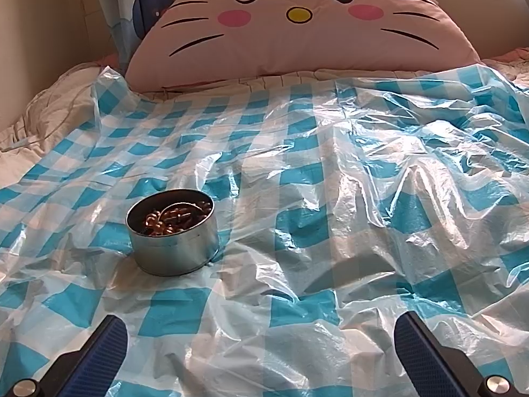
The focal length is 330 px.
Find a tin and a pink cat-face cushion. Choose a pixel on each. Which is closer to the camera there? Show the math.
Tin: at (171, 235), depth ≈ 30.4 cm
Pink cat-face cushion: at (302, 27), depth ≈ 82.3 cm
Compare the depths: 30.4 < 82.3
Closer to the camera: tin
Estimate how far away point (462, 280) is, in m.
0.240
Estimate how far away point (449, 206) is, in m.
0.301
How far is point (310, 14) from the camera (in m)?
0.805
